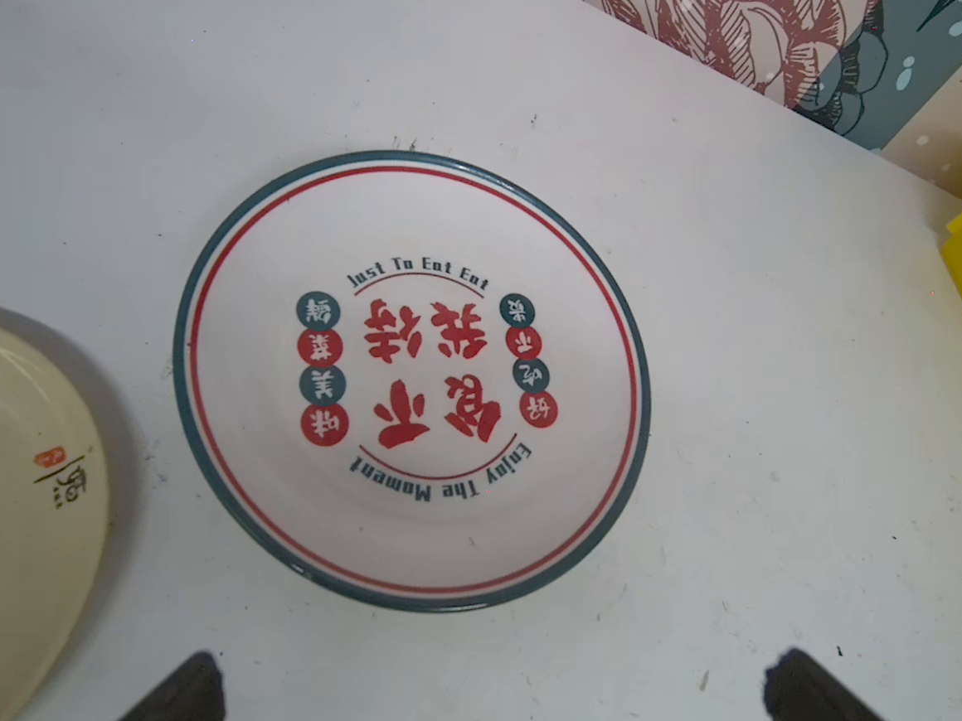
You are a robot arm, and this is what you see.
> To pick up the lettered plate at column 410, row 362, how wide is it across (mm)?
It measures about 195 mm.
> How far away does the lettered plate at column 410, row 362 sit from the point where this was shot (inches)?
I'd estimate 9.8 in.
